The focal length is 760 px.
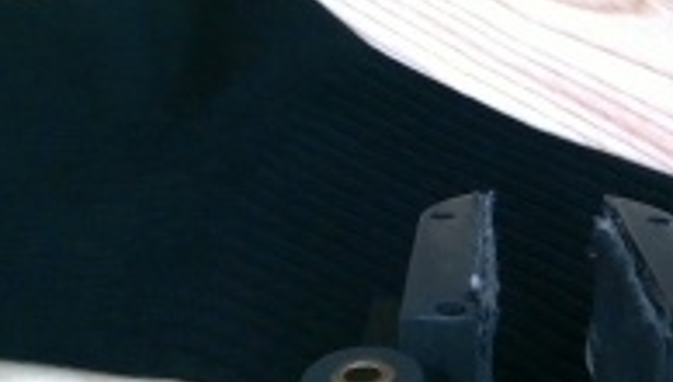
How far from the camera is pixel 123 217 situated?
5.90 inches

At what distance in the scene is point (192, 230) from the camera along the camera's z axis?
0.483 feet

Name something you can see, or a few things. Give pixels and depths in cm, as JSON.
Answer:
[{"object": "sock", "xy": [95, 199], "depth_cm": 15.2}]

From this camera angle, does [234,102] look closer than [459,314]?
No

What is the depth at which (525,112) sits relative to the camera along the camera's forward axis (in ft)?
0.510

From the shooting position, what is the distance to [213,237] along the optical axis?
0.480 ft

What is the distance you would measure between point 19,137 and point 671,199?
129 mm

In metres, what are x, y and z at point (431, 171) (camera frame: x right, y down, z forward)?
(0.019, -0.004, 0.149)

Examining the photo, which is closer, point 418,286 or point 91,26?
point 418,286

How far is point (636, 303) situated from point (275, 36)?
0.111 m

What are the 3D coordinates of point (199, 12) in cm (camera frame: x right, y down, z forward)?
(-2.8, -3.8, 17.1)

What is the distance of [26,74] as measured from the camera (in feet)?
0.555

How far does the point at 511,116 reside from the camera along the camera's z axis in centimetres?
15.4

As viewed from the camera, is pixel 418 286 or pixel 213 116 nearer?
pixel 418 286

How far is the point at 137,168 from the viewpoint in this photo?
0.508 feet

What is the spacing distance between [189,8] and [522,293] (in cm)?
9.6

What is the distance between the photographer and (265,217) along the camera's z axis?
0.484ft

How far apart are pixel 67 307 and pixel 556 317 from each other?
85 millimetres
